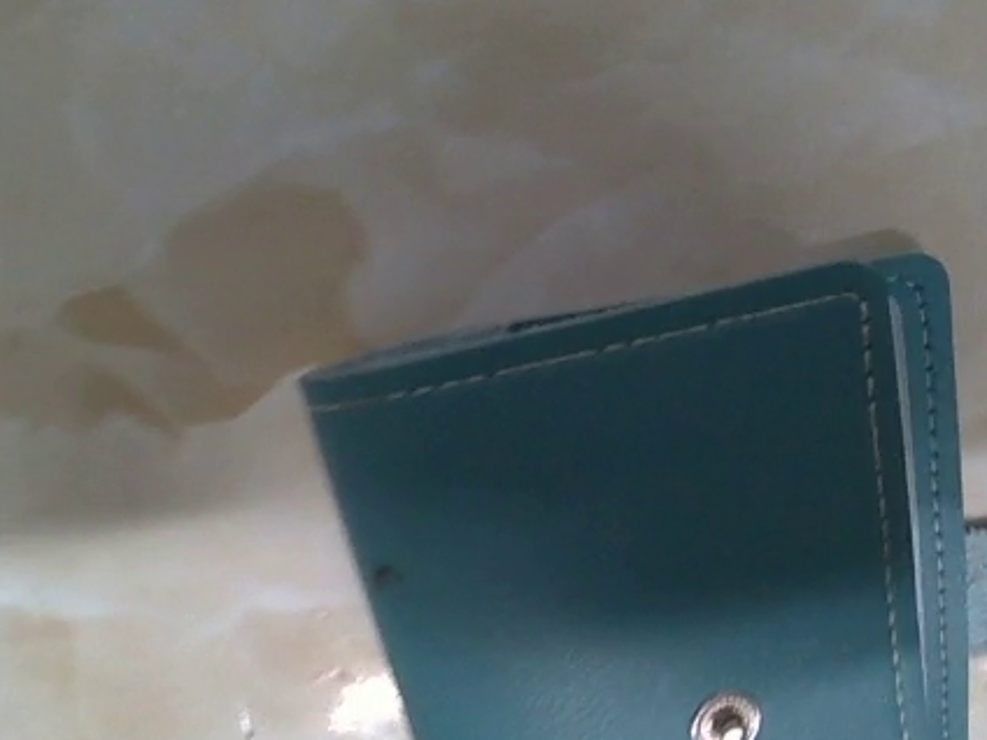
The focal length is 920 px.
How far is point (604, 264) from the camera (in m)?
0.12
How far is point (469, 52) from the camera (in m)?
0.11
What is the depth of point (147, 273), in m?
0.12
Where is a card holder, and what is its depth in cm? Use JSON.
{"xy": [657, 543], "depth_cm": 10.6}
